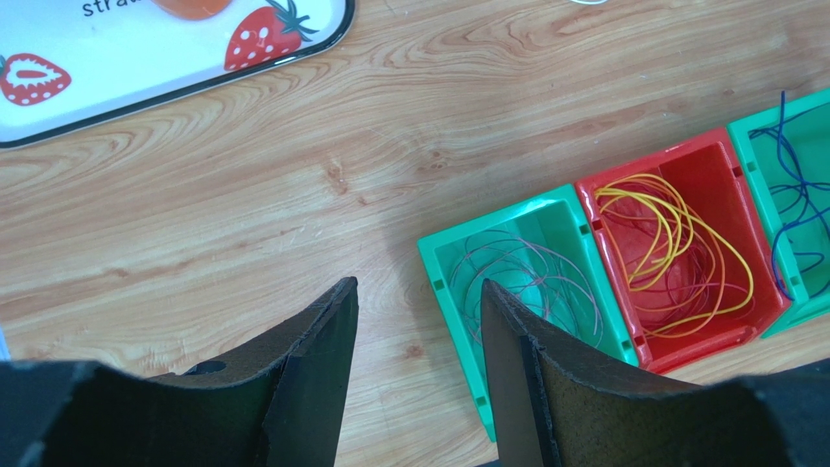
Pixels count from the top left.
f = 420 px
the strawberry tray at (105, 57) approach depth from the fingertips (millimeters) = 277
the strawberry tray at (105, 57) left/right of gripper = left
